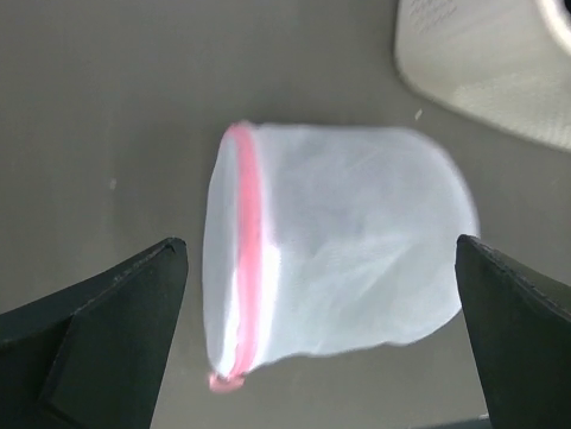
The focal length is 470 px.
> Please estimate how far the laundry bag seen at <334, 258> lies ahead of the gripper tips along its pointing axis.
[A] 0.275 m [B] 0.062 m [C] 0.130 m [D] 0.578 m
B
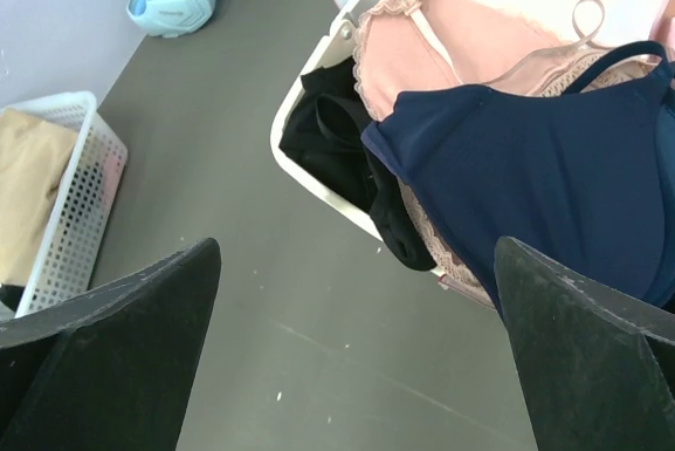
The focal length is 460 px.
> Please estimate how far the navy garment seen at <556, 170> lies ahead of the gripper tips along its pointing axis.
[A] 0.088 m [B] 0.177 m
A
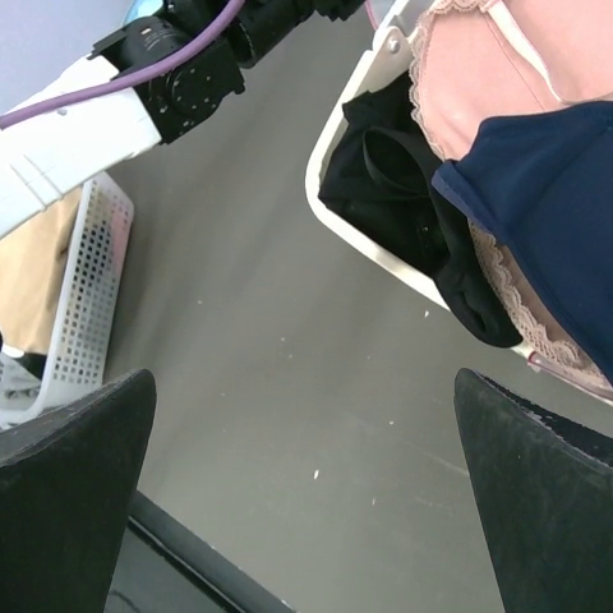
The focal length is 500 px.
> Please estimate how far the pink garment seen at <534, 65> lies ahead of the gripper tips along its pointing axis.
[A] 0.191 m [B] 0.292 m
A
